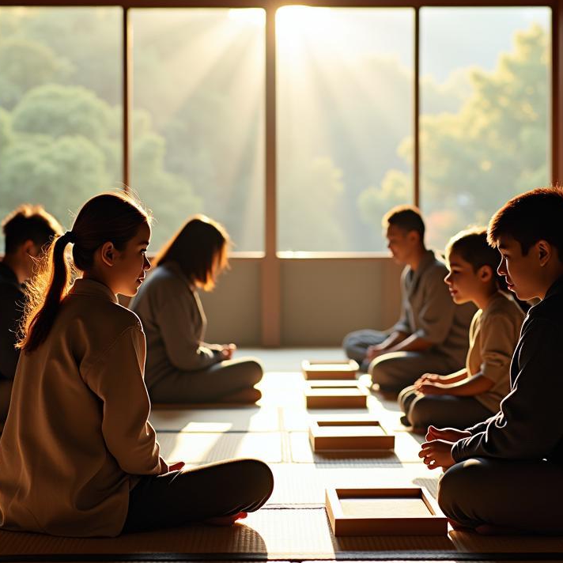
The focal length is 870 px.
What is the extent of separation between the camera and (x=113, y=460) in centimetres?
204

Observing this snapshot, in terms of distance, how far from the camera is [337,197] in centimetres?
1713

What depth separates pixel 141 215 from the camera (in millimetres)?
2101

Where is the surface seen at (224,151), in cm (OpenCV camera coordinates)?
(-107, -242, 1615)

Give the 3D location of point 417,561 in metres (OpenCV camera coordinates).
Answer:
(0.30, 0.63, 1.95)

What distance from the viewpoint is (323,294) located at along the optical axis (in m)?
6.00

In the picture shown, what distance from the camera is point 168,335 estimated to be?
377 cm

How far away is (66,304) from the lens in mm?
2032

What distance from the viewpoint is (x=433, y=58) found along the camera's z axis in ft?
58.7

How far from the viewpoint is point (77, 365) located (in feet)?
6.53

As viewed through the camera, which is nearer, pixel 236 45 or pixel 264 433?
pixel 264 433

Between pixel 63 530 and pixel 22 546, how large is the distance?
0.10 metres

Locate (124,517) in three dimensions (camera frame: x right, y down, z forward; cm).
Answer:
(-37, 56, 206)

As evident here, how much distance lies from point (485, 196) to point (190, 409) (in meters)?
13.7

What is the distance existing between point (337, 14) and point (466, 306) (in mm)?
15044

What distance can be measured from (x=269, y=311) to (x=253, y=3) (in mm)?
2056

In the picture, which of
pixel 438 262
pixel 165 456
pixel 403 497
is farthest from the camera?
pixel 438 262

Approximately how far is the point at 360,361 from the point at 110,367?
3.06 m

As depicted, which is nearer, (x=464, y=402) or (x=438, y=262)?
(x=464, y=402)

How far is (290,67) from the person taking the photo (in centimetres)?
1699

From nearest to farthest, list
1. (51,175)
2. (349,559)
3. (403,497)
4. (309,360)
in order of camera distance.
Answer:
(349,559)
(403,497)
(309,360)
(51,175)

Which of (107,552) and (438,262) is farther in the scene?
(438,262)

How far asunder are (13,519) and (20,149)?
44.4ft
